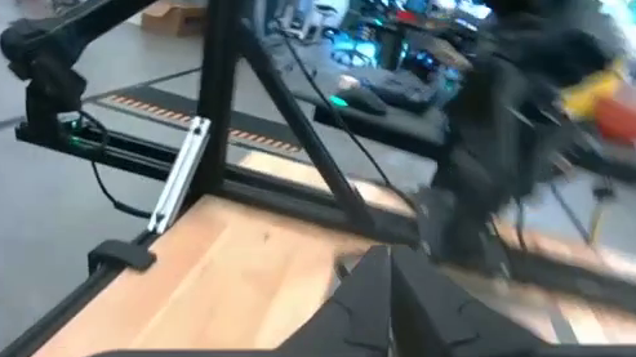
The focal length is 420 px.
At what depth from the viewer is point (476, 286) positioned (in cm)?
51.5

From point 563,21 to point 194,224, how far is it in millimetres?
441

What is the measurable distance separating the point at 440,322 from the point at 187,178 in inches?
19.51

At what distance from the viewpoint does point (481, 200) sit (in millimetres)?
515

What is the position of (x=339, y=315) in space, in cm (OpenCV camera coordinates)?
(0.4, 2.2, 6.6)

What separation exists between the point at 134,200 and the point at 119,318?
0.21 metres

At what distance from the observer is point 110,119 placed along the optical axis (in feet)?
9.02

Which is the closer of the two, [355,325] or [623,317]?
[355,325]

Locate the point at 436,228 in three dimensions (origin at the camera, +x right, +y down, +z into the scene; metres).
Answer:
(0.168, 0.071, 0.578)

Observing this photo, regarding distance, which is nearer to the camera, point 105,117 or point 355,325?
point 355,325

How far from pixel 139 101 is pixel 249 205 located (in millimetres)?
2853

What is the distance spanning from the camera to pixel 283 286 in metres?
0.45

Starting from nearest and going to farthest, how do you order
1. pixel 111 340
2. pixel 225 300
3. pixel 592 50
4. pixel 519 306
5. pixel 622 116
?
1. pixel 592 50
2. pixel 111 340
3. pixel 225 300
4. pixel 519 306
5. pixel 622 116

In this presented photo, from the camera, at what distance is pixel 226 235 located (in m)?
0.52

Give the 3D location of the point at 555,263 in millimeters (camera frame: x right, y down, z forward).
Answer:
(346, 124, 578)

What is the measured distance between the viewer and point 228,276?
45.1cm

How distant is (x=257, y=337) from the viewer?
38.4 centimetres

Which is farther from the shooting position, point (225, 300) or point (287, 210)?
point (287, 210)

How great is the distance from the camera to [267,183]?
616mm

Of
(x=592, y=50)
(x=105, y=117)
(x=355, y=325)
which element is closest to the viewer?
(x=355, y=325)

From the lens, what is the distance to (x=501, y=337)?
0.06 m

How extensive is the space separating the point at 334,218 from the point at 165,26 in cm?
508.2

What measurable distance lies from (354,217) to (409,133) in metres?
0.37
